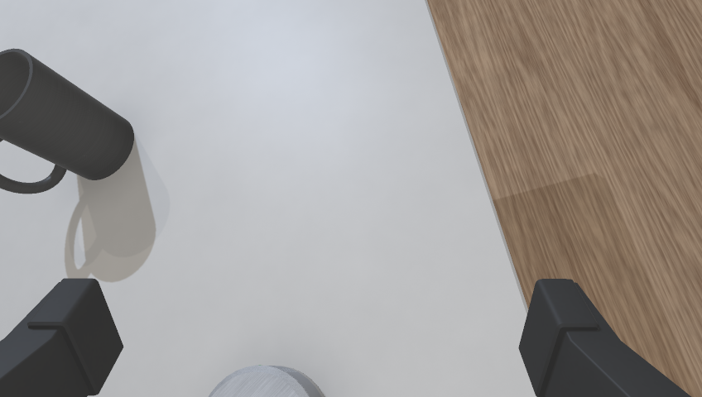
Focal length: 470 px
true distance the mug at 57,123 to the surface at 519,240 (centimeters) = 99.8
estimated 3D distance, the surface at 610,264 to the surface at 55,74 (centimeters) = 108.8
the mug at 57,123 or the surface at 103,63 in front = mug at 57,123
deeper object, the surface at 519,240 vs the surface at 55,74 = surface at 519,240
